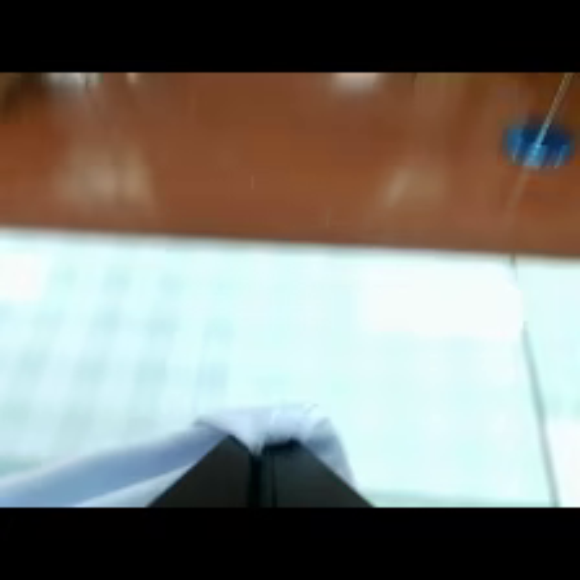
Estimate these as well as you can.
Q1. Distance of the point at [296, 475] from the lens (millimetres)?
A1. Approximately 149 millimetres.

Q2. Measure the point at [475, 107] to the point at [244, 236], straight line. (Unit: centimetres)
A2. About 51 centimetres, straight-line.

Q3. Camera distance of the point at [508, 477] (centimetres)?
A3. Maybe 68 centimetres.

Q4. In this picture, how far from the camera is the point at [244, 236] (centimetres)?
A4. The camera is 90 centimetres from the point at [244, 236].

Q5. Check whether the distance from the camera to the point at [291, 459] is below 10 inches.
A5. Yes.

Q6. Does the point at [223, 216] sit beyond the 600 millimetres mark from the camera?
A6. Yes.

